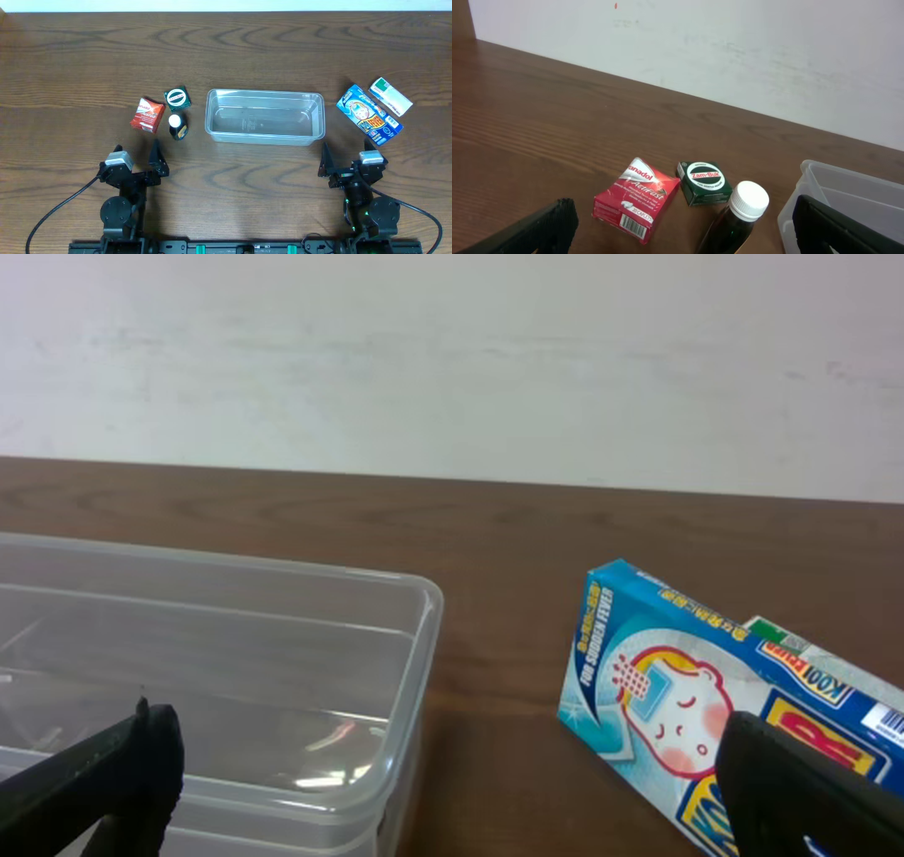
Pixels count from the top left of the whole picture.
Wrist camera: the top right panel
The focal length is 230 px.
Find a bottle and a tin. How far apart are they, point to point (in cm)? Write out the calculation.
Bottle: at (745, 212), depth ~ 19.0 cm
Tin: at (703, 182), depth ~ 32.5 cm
Difference across the image ~ 2.2 cm
Depth difference = 32.5 - 19.0 = 13.5 cm
Total distance = sqrt(difference across the image**2 + depth difference**2) = sqrt(2.2**2 + 13.5**2) = 13.7 cm
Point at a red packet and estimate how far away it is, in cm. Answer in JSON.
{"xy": [637, 200], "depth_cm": 25.9}
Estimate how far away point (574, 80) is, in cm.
55.0
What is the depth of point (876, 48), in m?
0.542
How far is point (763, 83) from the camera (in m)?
0.609
